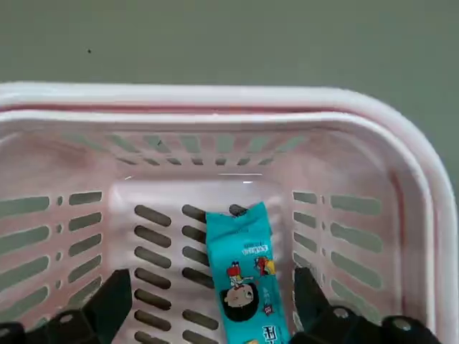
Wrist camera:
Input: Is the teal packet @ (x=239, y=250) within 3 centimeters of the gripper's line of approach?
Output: yes
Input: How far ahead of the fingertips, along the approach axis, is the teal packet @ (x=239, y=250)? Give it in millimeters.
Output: approx. 58 millimeters
